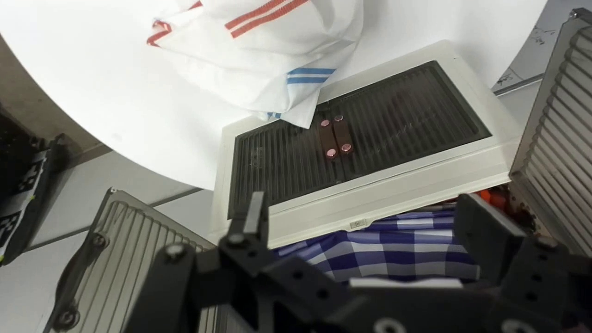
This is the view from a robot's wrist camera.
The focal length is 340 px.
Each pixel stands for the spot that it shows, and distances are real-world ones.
The direct distance between the point at (527, 74) and the point at (318, 166) works out to 71 cm.
Between the point at (527, 74) and the point at (318, 166), the one that comes first in depth is the point at (318, 166).
Along the camera's viewing axis, the point at (482, 185) is 40 cm out.
From the point at (482, 185) to the point at (278, 99) it is 32 cm.
Between the point at (388, 250) and the point at (485, 40), the nearer to the camera turns out to be the point at (388, 250).
The image puts the point at (278, 99) at a depth of 55 cm.
Between the point at (388, 250) and the point at (485, 40), the distance is 41 cm.
